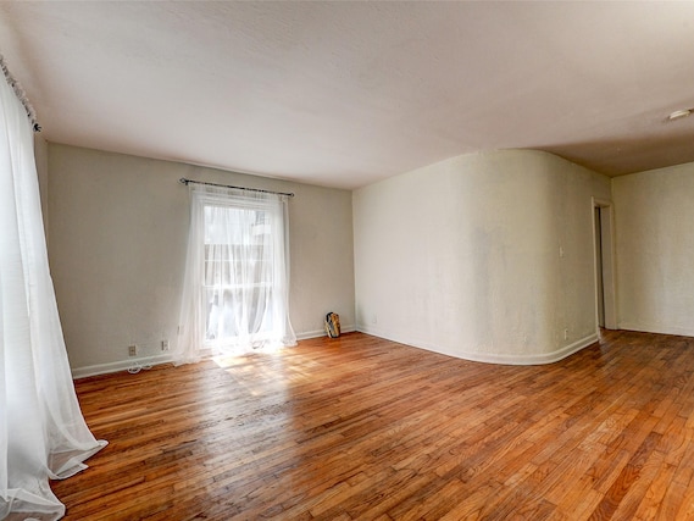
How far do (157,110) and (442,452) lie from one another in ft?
10.9

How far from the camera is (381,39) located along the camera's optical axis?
179 cm

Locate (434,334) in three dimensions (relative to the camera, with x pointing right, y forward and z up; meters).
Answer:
(1.18, 4.24, -1.01)

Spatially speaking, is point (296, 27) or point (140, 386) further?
point (140, 386)

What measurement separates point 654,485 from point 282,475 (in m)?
2.00

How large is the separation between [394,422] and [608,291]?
16.0ft

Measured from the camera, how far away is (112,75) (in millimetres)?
2071

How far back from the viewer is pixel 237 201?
4258 mm

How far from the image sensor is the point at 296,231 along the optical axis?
4.92 m

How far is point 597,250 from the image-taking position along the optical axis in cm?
528

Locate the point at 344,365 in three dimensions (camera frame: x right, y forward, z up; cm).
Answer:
(-3, 370, -125)

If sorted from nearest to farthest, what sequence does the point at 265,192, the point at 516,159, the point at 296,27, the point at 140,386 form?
the point at 296,27 → the point at 140,386 → the point at 516,159 → the point at 265,192

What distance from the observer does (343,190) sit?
550cm

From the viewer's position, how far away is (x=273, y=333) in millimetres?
4543

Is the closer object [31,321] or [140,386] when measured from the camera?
[31,321]

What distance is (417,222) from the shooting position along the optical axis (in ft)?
14.7

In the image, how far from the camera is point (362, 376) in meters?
3.33

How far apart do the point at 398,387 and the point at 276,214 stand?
2910 millimetres

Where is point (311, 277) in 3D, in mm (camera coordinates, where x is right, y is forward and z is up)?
(-582, 5072, -280)

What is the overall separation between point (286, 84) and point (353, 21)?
741mm

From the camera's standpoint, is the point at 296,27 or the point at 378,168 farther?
the point at 378,168

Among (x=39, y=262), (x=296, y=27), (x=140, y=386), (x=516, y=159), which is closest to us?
(x=296, y=27)

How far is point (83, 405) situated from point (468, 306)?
4045mm
